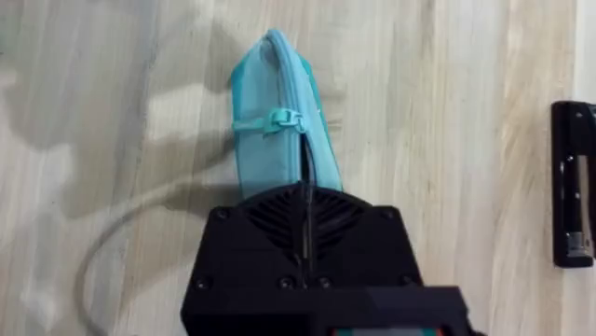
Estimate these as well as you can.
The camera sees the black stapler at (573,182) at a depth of 0.369 m.
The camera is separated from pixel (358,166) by 0.343 m.
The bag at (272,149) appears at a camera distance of 0.251 m.
